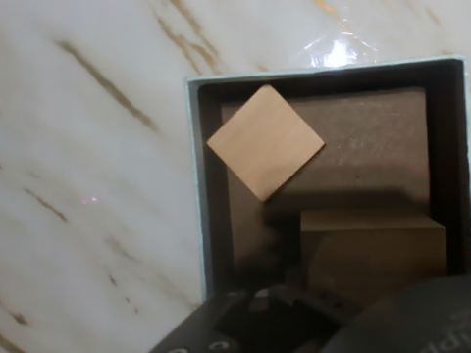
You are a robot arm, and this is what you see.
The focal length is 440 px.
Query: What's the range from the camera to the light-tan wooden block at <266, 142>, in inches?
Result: approximately 9.9 in
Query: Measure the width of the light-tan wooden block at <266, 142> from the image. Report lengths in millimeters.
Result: approximately 49 mm
